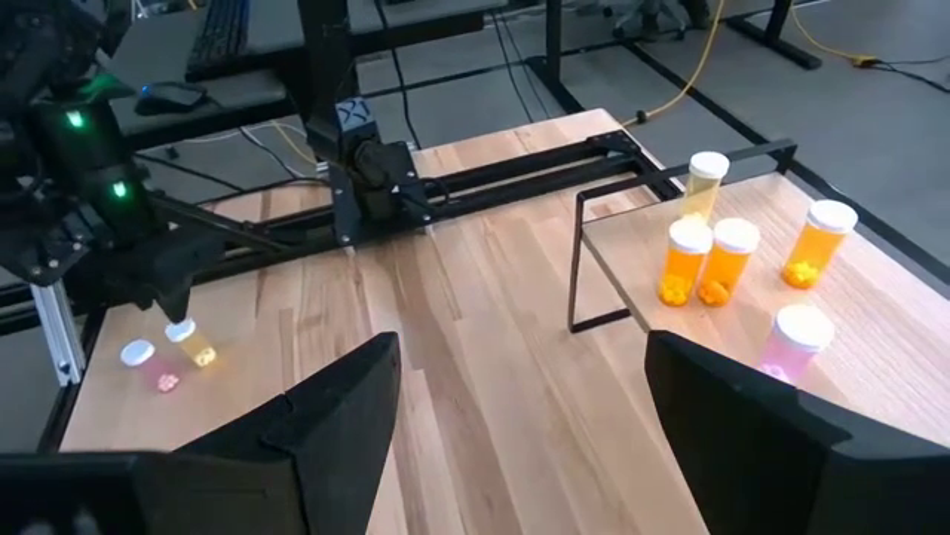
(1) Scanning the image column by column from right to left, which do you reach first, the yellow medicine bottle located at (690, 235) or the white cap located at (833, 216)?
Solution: The white cap
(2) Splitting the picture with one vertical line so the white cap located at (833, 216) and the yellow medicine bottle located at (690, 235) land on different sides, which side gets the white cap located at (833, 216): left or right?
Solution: Right
